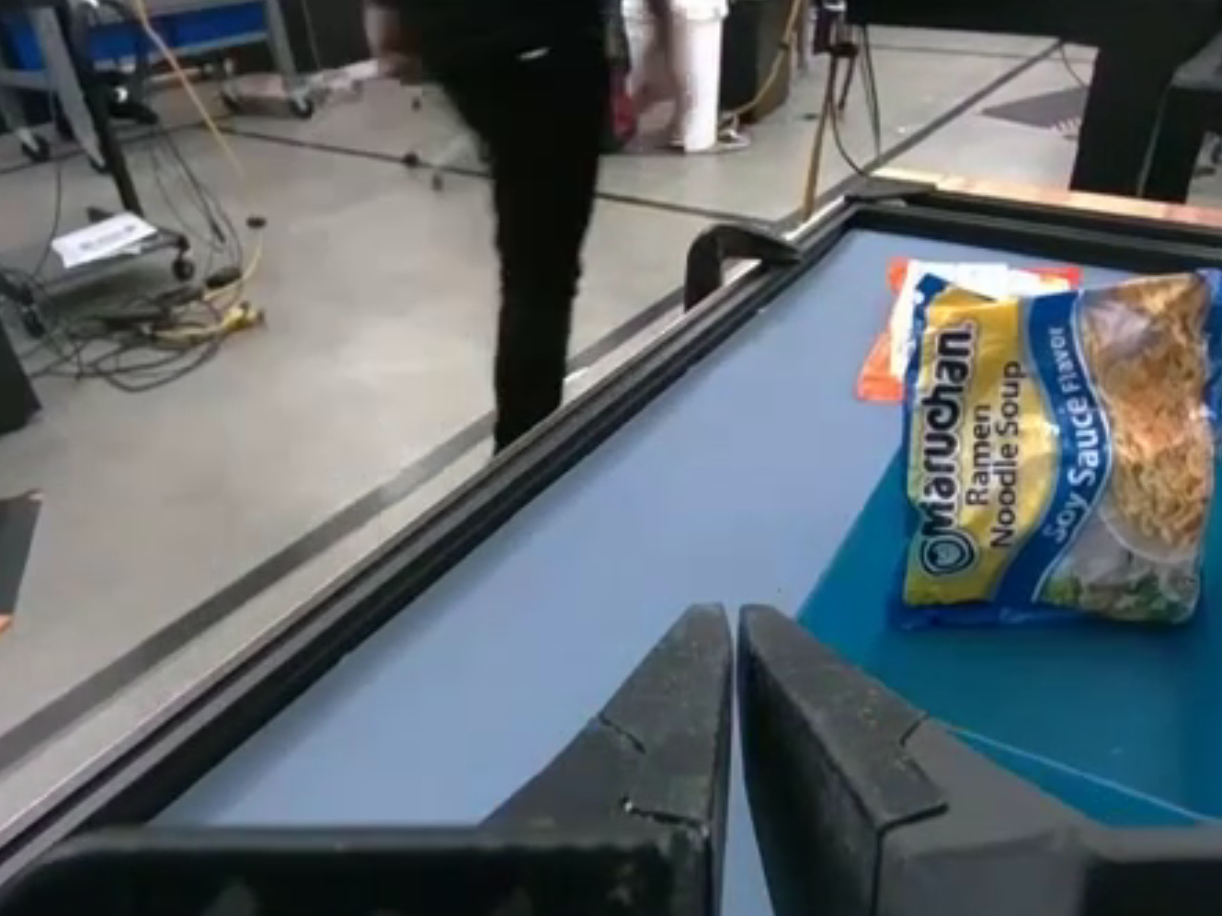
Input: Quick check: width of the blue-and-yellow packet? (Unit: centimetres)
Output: 11.1
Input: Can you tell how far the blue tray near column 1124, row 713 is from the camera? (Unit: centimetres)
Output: 31.2
